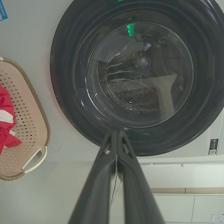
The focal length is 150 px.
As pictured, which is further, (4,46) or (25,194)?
(25,194)

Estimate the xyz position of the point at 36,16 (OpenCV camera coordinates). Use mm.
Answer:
(-178, -226, 373)

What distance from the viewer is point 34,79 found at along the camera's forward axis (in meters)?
0.439

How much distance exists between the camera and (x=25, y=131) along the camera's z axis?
1.582ft

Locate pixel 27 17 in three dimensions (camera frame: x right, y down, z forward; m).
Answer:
(-0.201, -0.226, 0.376)

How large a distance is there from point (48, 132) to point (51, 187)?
0.388 meters

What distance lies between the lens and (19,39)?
1.313 ft

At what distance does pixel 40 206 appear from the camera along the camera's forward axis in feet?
2.048

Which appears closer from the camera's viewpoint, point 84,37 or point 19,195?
point 84,37

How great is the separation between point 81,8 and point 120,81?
7.92 inches

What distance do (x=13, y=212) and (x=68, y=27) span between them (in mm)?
594

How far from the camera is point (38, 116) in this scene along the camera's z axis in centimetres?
47.7

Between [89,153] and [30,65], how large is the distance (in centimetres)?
32.9

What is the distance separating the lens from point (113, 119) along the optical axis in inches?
19.00

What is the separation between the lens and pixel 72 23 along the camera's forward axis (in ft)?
1.145

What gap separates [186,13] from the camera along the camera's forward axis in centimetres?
30.8

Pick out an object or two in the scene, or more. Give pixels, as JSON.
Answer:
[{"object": "door", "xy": [218, 80]}]
